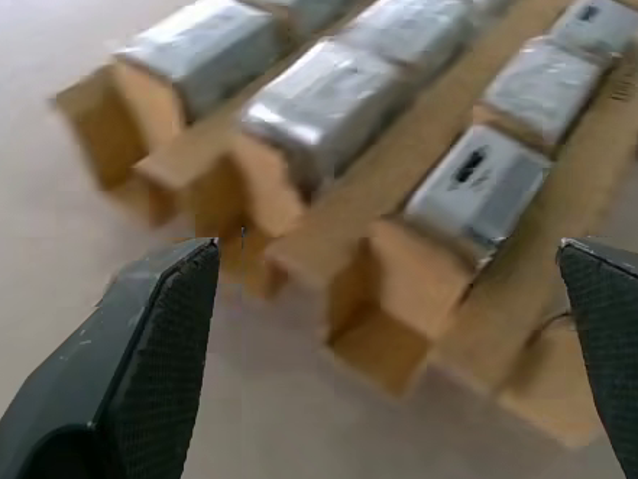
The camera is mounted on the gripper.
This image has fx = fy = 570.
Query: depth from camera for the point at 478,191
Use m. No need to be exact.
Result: Estimated at 0.14 m.
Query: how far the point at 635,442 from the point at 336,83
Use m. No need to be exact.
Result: The distance is about 0.11 m.
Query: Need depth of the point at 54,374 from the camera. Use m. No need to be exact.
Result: About 0.07 m from the camera.
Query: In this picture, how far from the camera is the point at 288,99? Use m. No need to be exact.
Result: Its depth is about 0.15 m.
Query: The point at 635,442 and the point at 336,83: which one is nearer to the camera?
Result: The point at 635,442 is nearer.
